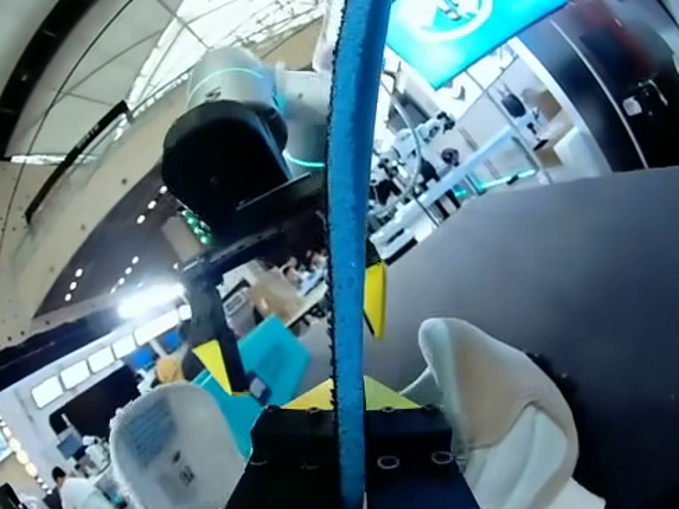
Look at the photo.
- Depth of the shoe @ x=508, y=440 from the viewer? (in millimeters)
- 64mm
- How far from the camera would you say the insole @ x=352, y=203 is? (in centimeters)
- 5cm
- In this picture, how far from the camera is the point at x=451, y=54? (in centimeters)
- 105cm
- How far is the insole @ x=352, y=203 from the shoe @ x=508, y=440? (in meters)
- 0.08m
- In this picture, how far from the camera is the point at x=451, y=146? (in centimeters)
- 402cm
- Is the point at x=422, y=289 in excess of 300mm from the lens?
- yes
